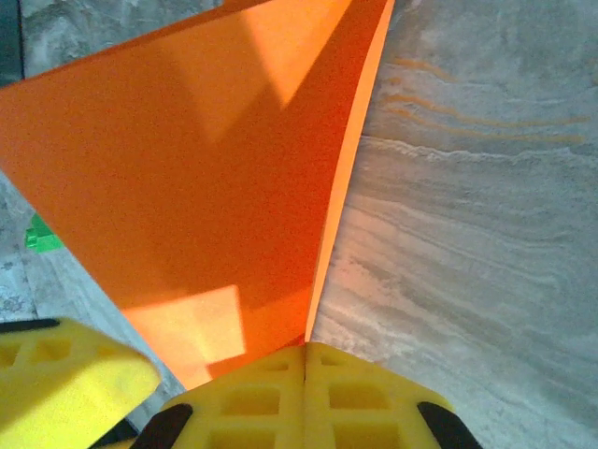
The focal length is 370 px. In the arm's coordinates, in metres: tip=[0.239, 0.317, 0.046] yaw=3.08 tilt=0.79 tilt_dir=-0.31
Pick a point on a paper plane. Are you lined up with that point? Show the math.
Paper plane: at (206, 187)
Where the gripper would land, going straight down: (369, 319)
Gap right in the image ≈ -0.026 m
Gap up in the image ≈ 0.043 m
Image right, in the arm's axes = (cos(yaw), sin(yaw)) = (cos(3.08), sin(3.08)) = (-0.998, 0.062)
Image up, in the arm's axes = (-sin(yaw), cos(yaw)) = (-0.062, -0.998)
Move = gap right × image right + gap up × image up = -0.026 × (-0.998, 0.062) + 0.043 × (-0.062, -0.998) = (0.023, -0.045) m
New position = tip + move = (0.239, 0.317) + (0.023, -0.045) = (0.262, 0.272) m
Length of the move = √(0.023² + (-0.045)²) = 0.051 m
Lined up (within 0.02 m)? 0.051 ≥ 0.02, so no
